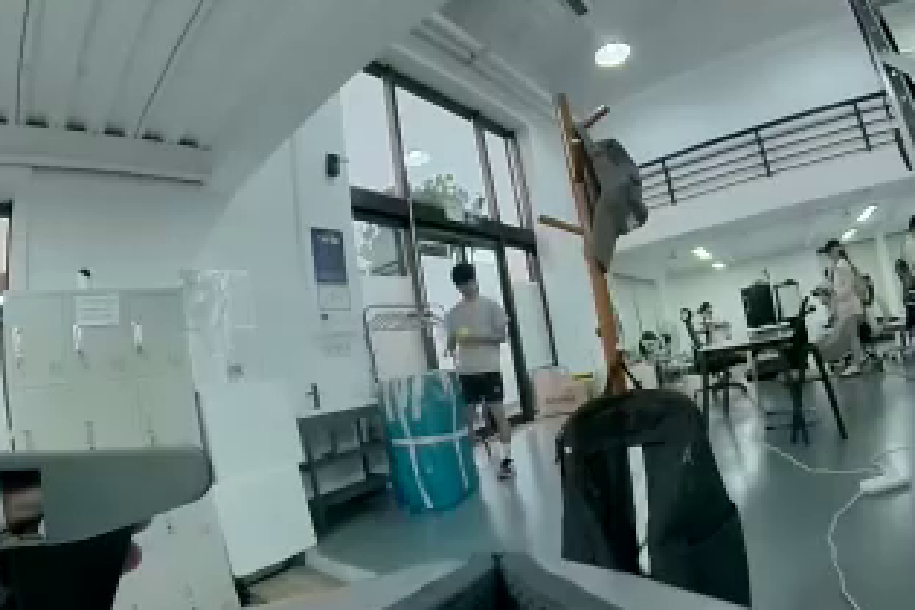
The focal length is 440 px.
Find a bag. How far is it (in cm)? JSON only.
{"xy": [663, 498], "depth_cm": 65.9}
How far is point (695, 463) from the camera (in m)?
0.65
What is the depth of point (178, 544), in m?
1.80
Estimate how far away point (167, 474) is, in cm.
14.5
